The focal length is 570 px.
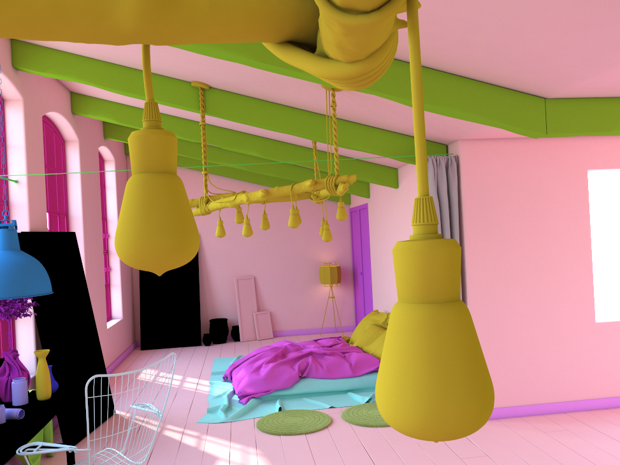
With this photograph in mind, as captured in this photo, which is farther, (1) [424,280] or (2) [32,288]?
(2) [32,288]

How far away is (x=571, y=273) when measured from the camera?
601 centimetres

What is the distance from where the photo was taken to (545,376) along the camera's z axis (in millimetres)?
5953

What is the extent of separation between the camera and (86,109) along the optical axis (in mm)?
7683

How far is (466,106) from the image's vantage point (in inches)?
162

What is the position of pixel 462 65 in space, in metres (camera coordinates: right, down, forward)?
(1.06, -1.16, 3.93)

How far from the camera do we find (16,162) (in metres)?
5.92

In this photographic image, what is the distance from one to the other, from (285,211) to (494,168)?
247 inches

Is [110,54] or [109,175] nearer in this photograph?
[110,54]

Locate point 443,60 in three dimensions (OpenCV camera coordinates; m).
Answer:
(0.93, -1.19, 3.92)

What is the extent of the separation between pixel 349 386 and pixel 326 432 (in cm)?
143

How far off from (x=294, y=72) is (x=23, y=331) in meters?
4.07

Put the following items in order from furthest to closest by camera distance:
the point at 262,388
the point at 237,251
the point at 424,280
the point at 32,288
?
1. the point at 237,251
2. the point at 262,388
3. the point at 32,288
4. the point at 424,280

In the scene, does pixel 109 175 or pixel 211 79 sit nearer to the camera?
pixel 211 79

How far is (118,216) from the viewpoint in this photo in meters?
10.3

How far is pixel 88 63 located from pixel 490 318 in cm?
490

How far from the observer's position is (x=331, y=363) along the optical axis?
7.29 metres

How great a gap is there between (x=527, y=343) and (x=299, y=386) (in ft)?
9.13

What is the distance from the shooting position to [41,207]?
20.6ft

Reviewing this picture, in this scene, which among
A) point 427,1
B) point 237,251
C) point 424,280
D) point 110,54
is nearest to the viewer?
point 424,280

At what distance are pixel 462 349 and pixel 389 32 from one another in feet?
1.12

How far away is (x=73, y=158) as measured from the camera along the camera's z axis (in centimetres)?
796

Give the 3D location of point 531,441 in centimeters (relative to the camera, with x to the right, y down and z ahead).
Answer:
(204, 194, 520)
